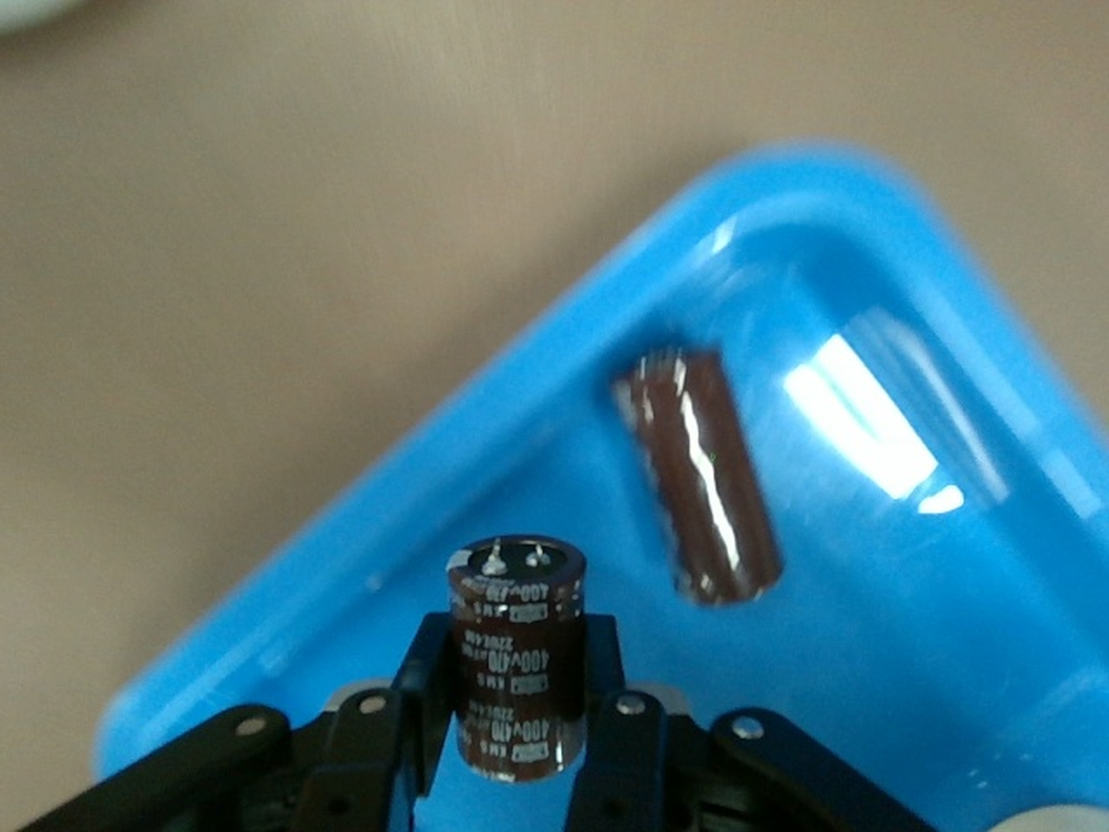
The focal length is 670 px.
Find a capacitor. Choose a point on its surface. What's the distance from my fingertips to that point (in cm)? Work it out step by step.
Where the fingertips would meet: pixel (517, 677), depth: about 16.4 cm
Capacitor: pixel (517, 614), depth: about 13.2 cm
Forward = object depth - fingertip depth = 13.2 - 16.4 = -3.2 cm
Right of the fingertips: about 0.2 cm
Down from the fingertips: about -2.5 cm
Distance = sqrt(forward^2 + right^2 + down^2) = sqrt((-3.2)^2 + 0.2^2 + (-2.5)^2) = 4.1 cm
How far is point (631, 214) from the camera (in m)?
0.18
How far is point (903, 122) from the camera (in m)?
0.17
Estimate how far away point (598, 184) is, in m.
0.17
